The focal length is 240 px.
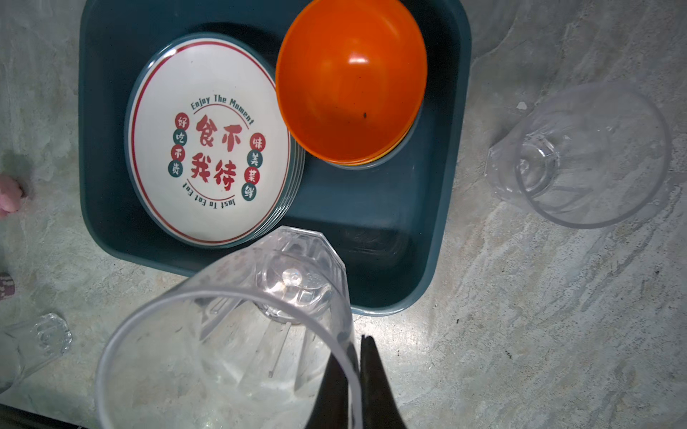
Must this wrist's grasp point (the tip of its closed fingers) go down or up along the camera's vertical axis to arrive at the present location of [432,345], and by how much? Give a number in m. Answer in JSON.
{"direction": "down", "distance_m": 0.090}

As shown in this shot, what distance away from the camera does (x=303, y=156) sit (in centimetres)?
24.0

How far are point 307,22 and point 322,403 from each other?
0.693ft

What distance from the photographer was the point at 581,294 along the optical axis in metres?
0.237

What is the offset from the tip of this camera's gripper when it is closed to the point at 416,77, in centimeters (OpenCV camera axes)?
(4.4, -13.7, 7.2)

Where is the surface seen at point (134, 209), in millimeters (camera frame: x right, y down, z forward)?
(-255, -1, 280)

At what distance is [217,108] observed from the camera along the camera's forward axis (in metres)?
0.255

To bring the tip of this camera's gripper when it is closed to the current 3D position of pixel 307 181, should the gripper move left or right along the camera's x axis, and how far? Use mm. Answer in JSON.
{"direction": "left", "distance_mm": 50}

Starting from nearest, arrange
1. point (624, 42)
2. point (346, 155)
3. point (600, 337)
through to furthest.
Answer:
1. point (346, 155)
2. point (624, 42)
3. point (600, 337)

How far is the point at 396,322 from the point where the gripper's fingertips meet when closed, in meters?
0.197

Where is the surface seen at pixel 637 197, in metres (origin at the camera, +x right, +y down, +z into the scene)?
(0.262, -0.012, 0.222)

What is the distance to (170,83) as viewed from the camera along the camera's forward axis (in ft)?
0.837

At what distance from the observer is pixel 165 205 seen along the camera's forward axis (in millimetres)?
268

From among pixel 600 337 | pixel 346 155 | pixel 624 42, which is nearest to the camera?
pixel 346 155

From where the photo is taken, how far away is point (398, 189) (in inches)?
10.02

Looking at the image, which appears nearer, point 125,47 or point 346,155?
point 346,155

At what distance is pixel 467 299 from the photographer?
0.257 meters

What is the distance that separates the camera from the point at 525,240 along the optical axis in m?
0.242

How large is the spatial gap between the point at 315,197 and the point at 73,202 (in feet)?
1.181

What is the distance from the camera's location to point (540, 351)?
9.79 inches

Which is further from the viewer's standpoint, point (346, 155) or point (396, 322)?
point (396, 322)

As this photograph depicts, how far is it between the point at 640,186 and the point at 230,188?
1.301ft

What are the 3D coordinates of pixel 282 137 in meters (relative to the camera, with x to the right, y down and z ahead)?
(-0.067, -0.066, 0.231)

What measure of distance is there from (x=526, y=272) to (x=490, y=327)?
0.066 meters

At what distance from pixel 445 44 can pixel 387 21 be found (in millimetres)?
57

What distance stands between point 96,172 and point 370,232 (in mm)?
290

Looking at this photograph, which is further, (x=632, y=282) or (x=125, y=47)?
(x=125, y=47)
